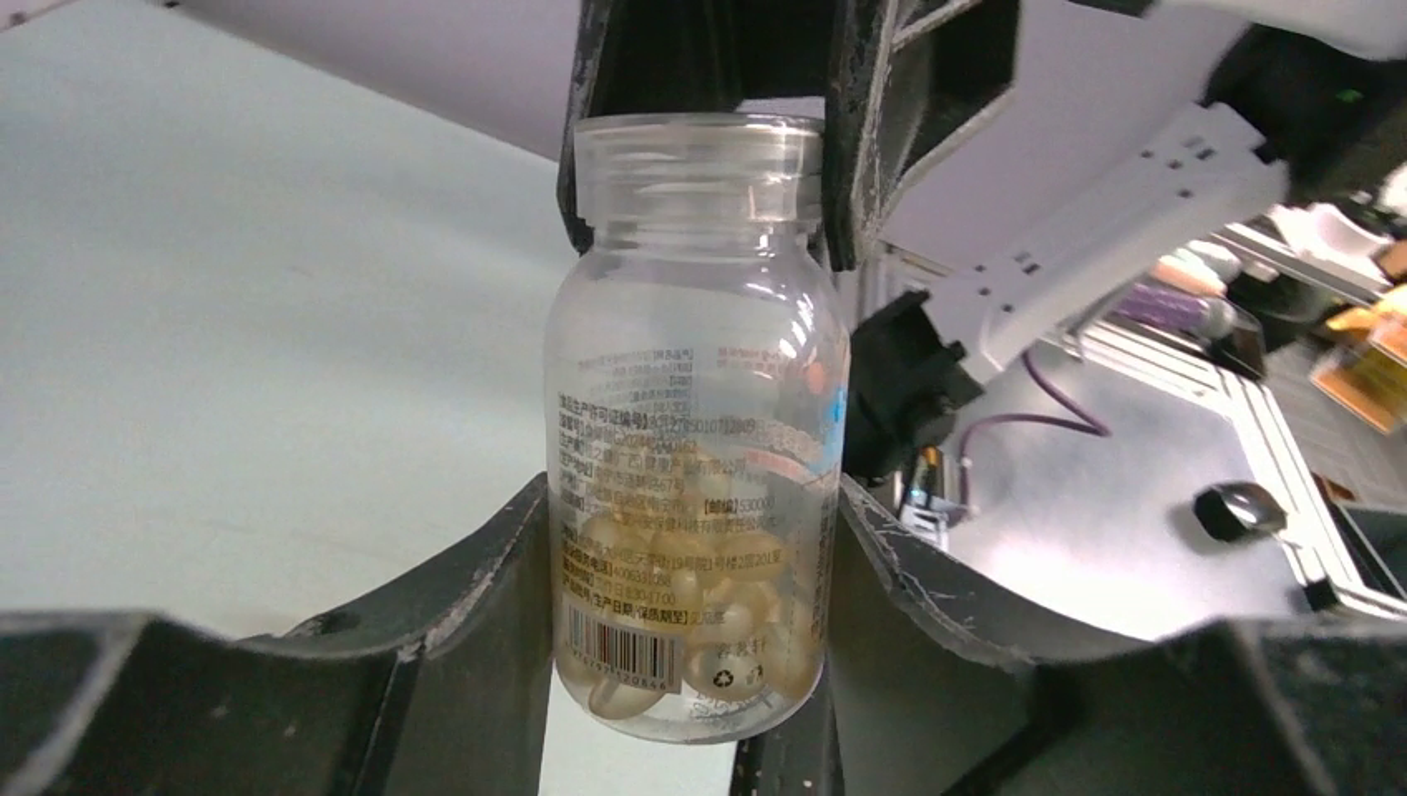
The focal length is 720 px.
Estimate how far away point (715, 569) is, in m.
0.104
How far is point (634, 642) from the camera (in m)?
0.107
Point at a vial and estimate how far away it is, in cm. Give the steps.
Pixel: (696, 360)
Opposite edges: (696, 115), (696, 742)
Apparent size = 742 - 115 = 627 px
Physical size ≈ 9.2 cm
Depth = focal length * physical size / apparent size = 720 * 9.2 / 627 = 10.6 cm
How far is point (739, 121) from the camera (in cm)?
9.4
